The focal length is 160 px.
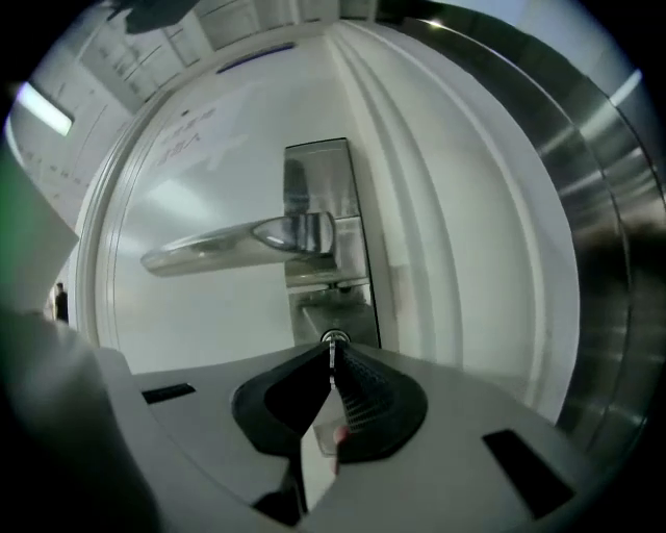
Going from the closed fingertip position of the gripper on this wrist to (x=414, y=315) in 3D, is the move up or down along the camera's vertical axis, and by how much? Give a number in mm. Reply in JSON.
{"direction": "up", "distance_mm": 21}

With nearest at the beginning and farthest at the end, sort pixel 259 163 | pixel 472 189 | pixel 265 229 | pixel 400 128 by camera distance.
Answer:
pixel 265 229
pixel 472 189
pixel 400 128
pixel 259 163

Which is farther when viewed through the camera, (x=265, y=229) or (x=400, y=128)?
(x=400, y=128)

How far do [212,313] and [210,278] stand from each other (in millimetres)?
36

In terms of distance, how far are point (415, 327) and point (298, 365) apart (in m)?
0.08

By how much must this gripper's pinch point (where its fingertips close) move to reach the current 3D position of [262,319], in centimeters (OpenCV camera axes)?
(-5.6, -0.6, 2.1)

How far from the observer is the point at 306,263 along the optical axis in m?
0.12

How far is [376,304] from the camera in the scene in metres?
0.12

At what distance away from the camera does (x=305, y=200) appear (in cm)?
13.2

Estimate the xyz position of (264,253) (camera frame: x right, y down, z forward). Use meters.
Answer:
(-0.031, -0.006, 0.068)

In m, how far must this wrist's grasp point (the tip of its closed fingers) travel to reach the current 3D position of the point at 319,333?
0.008

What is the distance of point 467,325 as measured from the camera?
0.267ft

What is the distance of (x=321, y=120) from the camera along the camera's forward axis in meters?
0.15

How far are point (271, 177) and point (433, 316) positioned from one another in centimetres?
18.9

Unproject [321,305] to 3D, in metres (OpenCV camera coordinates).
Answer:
(-0.010, 0.030, 0.116)

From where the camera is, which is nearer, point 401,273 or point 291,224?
point 291,224

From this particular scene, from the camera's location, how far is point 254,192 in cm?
14.5

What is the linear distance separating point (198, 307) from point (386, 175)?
0.724 feet

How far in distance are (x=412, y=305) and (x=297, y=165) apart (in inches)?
6.36

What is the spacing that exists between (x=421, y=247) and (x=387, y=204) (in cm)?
4.4

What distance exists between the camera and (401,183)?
10.3 centimetres

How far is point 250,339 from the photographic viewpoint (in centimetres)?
12.6

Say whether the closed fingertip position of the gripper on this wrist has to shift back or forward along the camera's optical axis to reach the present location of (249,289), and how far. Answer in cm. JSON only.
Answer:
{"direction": "forward", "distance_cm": 2.5}

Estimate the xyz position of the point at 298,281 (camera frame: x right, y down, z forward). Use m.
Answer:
(-0.027, 0.012, 0.116)

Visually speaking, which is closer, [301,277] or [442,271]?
[442,271]

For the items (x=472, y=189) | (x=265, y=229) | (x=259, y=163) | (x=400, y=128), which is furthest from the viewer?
(x=259, y=163)

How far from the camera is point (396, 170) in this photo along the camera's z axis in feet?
0.34
